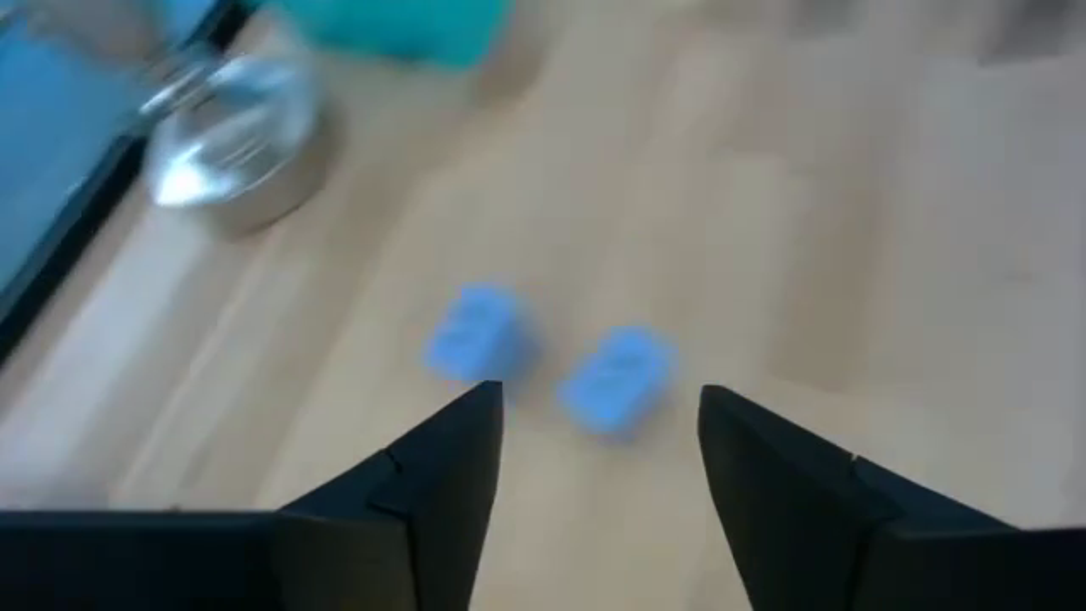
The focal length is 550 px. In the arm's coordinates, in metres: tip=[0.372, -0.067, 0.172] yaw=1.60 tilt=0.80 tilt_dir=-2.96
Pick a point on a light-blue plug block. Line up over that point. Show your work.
Light-blue plug block: pixel (481, 348)
Where the gripper would land: (630, 503)
Error right in the picture ≈ -0.063 m
Error up in the picture ≈ 0.064 m
Picture right, in the arm's axes = (cos(yaw), sin(yaw)) = (cos(1.60), sin(1.60)) = (-0.029, 1.000)
Picture up, in the arm's axes = (-sin(yaw), cos(yaw)) = (-1.000, -0.029)
Move = error right × picture right + error up × picture up = -0.063 × (-0.029, 1.000) + 0.064 × (-1.000, -0.029) = (-0.062, -0.065) m
Target = tip + move = (0.372, -0.067) + (-0.062, -0.065) = (0.310, -0.132) m
Length of the move = √((-0.062)² + (-0.065)²) = 0.090 m
Already lined up (within 0.02 m)? 0.090 ≥ 0.02, so no
